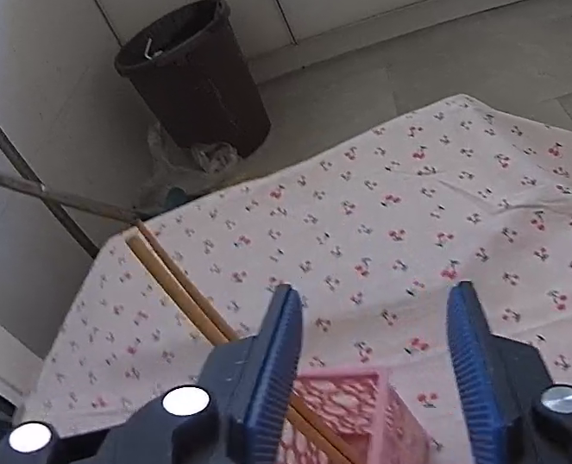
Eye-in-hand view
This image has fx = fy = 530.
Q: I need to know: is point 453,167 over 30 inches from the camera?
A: no
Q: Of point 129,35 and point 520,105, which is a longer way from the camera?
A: point 129,35
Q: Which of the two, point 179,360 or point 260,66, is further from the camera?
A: point 260,66
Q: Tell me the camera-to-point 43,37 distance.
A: 35.9 inches
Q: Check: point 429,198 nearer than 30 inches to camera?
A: yes
